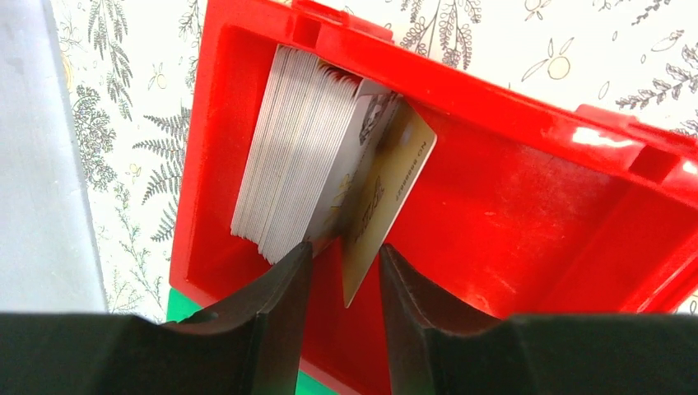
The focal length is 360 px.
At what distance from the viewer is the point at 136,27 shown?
0.21m

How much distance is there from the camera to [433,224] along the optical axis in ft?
0.59

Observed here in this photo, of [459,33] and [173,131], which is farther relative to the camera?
[173,131]

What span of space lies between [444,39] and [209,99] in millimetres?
101

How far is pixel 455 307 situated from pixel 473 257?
108 millimetres

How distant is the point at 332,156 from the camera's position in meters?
0.13

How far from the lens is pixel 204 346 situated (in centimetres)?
4.5

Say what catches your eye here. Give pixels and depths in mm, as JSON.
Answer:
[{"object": "red bin", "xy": [535, 214], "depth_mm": 161}, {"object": "brownish card", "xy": [387, 197], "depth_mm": 136}]

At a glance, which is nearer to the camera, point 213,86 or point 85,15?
point 213,86

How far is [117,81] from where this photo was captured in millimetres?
231

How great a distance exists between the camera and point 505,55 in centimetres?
14.6

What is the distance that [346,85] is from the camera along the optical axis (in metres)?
0.12

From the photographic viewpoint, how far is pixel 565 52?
139mm

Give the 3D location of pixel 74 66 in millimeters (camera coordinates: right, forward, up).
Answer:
(-191, 241, 93)

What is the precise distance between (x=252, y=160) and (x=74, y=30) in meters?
0.19

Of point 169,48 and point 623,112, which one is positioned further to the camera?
point 169,48

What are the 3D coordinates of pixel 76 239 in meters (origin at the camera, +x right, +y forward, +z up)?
(-0.243, 0.311, -0.034)

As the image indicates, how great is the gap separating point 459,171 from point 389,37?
0.07m
